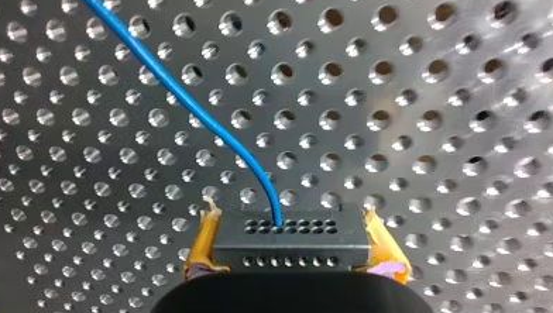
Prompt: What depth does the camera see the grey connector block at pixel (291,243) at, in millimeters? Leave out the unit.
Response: 111

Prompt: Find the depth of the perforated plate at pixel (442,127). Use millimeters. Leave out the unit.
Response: 174

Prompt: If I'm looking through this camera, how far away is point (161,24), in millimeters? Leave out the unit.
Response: 179

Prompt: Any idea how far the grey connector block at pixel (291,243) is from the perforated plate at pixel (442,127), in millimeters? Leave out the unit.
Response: 96

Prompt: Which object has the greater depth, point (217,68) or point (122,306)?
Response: point (122,306)

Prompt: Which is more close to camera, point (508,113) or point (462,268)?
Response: point (508,113)

